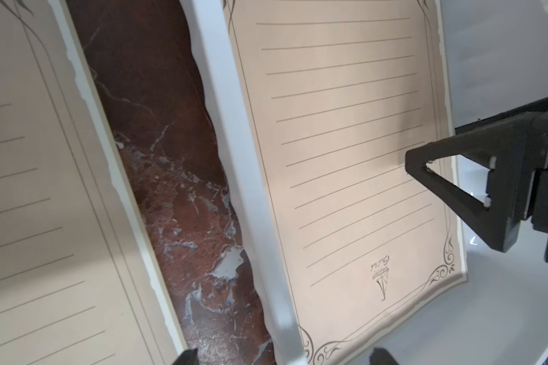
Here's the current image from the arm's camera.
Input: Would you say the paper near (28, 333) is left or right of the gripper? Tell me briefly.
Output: For the paper near (28, 333), it's left.
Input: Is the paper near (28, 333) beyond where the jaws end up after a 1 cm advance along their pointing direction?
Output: yes
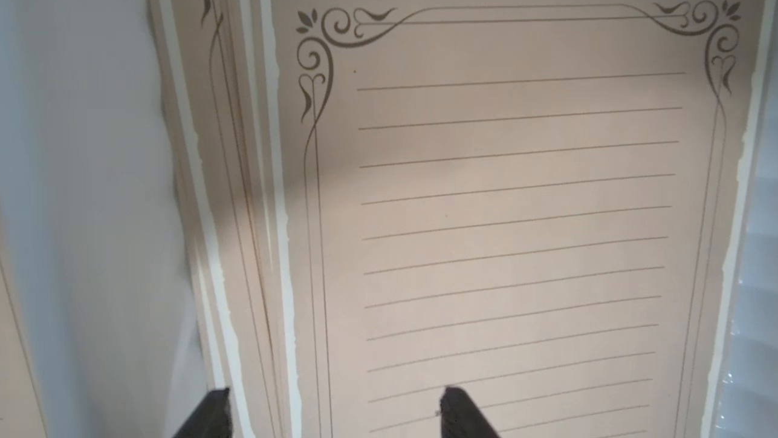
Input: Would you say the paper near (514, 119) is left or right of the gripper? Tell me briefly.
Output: For the paper near (514, 119), it's right.
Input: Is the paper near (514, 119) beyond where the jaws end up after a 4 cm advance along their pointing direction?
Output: yes
